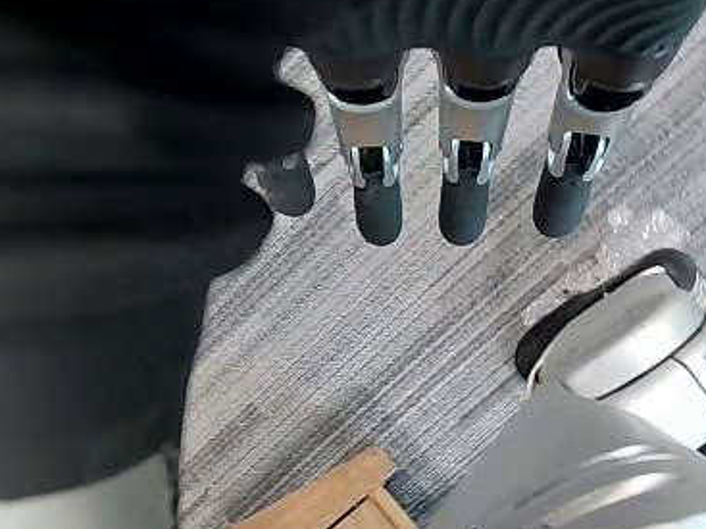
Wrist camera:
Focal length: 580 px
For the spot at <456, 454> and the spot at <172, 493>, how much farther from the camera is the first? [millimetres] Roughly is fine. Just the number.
553
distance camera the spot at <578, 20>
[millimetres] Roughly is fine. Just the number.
90
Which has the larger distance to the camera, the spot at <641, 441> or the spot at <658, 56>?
spot at <641, 441>
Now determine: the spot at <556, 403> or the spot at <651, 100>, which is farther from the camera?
spot at <651, 100>
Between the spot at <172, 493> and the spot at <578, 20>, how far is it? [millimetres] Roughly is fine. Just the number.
88
